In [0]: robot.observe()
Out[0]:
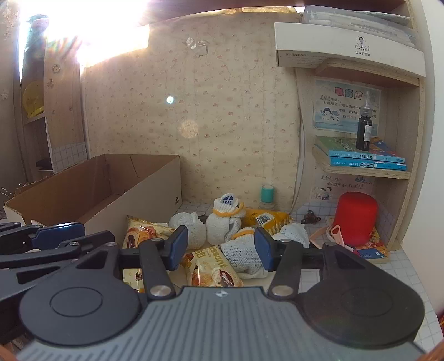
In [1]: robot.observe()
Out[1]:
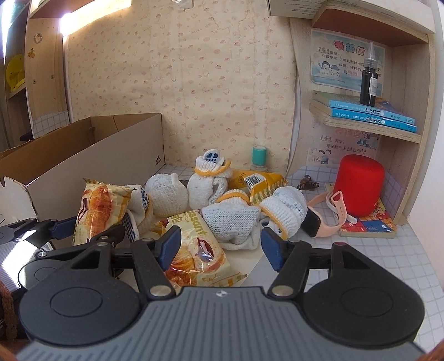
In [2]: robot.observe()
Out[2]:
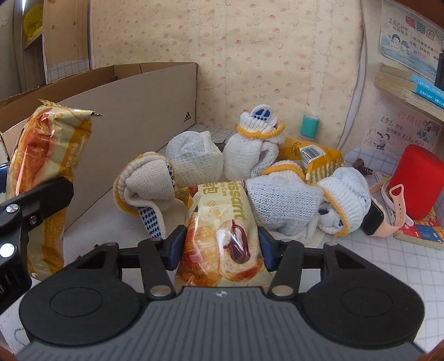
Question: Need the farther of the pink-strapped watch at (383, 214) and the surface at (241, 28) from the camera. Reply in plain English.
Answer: Looks like the surface at (241, 28).

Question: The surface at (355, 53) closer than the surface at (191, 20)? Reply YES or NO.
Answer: YES

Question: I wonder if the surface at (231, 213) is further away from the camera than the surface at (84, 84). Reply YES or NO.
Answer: NO

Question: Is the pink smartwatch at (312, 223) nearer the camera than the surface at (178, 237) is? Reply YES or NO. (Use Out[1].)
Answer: NO

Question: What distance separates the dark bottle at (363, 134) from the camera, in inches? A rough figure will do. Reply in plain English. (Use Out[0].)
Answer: Maybe 10 inches.

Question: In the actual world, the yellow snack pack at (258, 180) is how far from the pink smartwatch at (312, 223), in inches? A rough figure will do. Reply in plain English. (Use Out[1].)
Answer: I get 4 inches.

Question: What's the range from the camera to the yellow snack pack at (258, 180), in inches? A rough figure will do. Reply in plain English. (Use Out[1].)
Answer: 11 inches.

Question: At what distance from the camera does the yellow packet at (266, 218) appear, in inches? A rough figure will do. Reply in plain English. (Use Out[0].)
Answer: About 13 inches.

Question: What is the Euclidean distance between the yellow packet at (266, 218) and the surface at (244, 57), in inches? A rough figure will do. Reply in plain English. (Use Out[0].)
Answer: approx 12 inches

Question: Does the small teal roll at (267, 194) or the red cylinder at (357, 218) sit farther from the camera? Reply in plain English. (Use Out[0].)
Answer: The small teal roll, it's more distant.

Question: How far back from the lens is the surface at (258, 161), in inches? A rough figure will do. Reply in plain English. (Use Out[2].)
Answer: Close to 8 inches.

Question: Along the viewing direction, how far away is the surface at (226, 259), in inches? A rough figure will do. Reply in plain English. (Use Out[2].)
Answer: It's roughly 4 inches from the lens.

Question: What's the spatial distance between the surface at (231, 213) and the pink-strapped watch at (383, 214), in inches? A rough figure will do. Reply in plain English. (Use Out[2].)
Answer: That's roughly 6 inches.

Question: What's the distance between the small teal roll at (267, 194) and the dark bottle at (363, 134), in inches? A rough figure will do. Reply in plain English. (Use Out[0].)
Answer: 9 inches

